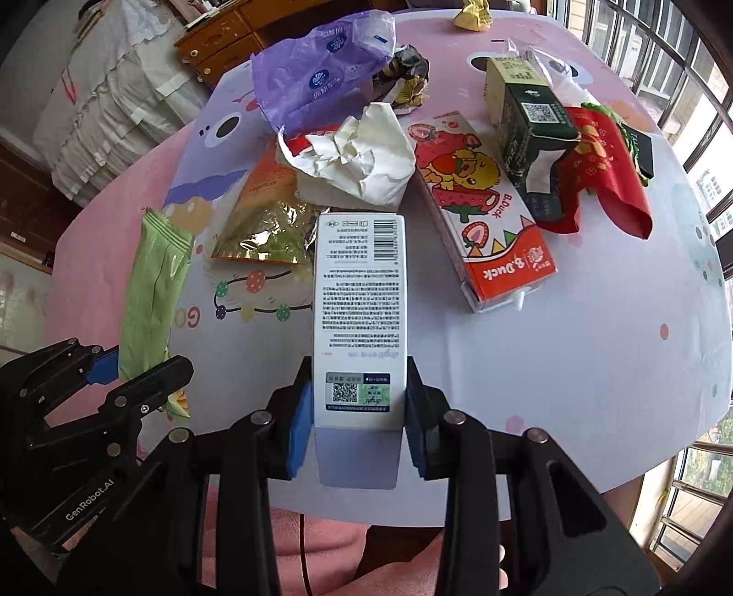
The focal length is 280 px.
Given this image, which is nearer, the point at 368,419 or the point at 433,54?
the point at 368,419

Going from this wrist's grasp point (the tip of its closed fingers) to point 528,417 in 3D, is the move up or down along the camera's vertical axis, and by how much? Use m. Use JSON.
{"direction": "down", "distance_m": 0.040}

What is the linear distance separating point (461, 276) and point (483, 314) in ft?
0.087

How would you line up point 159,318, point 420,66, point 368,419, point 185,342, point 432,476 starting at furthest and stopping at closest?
1. point 185,342
2. point 420,66
3. point 159,318
4. point 368,419
5. point 432,476

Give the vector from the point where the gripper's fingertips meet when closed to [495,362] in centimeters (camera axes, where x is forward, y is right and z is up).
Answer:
(1.9, 7.8, -0.6)

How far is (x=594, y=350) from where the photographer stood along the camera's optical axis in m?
0.129

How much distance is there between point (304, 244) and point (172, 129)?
5.202ft

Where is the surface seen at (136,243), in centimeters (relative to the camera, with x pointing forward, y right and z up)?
(52.8, -54.5, 11.2)

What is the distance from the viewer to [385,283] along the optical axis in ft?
0.352

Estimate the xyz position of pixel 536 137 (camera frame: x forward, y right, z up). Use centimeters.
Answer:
(11.3, 9.5, 8.1)

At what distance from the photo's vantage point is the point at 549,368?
0.137 meters

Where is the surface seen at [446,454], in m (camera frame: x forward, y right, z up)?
(0.069, 0.025, -0.048)

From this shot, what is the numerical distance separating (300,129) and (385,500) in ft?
0.980

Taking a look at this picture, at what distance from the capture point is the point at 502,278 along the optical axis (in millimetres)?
130

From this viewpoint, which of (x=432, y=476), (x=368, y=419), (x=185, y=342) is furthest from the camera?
(x=185, y=342)

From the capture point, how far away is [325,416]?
0.101 meters

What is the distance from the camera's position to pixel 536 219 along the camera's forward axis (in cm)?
15.8

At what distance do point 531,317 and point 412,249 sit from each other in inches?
3.49

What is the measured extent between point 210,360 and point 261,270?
0.286ft

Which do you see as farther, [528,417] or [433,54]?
[433,54]

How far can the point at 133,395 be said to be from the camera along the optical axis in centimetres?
10.4

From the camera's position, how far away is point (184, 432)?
0.067m

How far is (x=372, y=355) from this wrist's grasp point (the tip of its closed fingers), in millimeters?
30

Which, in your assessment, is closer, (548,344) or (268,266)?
(548,344)

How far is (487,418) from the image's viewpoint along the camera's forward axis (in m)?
0.141

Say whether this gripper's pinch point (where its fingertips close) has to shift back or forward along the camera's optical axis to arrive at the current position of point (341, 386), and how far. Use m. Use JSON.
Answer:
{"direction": "back", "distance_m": 0.028}

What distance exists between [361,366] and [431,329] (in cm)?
7.6
